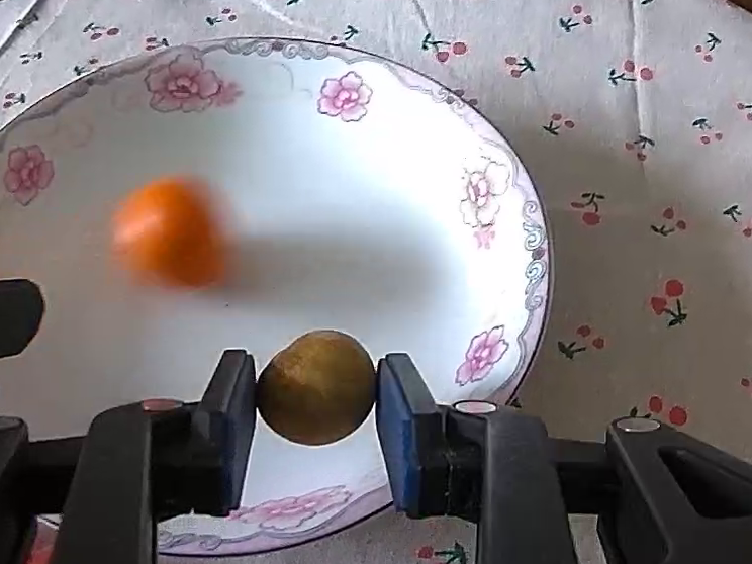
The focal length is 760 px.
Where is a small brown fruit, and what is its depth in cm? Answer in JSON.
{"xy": [315, 387], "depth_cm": 13.5}
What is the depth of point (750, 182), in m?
0.251
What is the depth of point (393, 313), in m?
0.217
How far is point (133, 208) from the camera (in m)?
0.220
